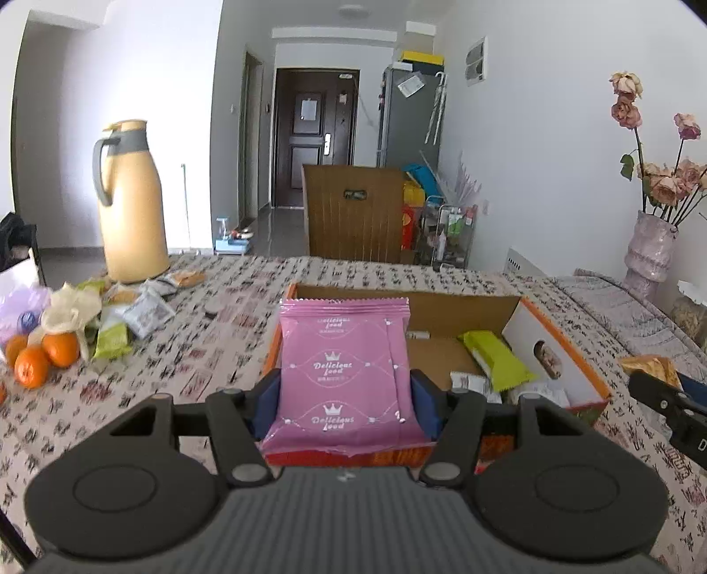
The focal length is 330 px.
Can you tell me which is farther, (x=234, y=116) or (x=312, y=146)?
(x=312, y=146)

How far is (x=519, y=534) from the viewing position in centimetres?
3.8

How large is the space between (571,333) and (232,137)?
326.0cm

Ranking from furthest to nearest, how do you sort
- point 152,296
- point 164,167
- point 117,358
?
1. point 164,167
2. point 152,296
3. point 117,358

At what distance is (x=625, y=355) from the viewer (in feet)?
1.374

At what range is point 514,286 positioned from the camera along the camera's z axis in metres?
0.653

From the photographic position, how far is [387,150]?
284.6 cm

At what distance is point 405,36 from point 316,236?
3326mm

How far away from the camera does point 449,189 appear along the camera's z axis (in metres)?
2.538

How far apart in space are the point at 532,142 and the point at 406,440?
1.648 meters

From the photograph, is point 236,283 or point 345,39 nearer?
point 236,283

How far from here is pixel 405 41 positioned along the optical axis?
9.538ft

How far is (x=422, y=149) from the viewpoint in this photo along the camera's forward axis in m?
2.827

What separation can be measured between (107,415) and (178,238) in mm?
2803

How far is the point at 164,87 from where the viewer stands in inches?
81.15

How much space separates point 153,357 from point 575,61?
1.607m

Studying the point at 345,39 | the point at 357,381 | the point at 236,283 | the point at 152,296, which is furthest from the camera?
the point at 345,39

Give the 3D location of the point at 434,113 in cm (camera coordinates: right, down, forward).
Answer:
(80.0, -168.8, 265.2)

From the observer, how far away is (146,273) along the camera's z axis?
1.813 ft

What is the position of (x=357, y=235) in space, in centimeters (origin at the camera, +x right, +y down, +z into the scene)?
(3.7, -22.4, 122.1)

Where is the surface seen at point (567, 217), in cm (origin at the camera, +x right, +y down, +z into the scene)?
(86.6, -30.7, 107.0)

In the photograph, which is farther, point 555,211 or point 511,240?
point 511,240

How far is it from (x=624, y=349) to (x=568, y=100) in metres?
1.105
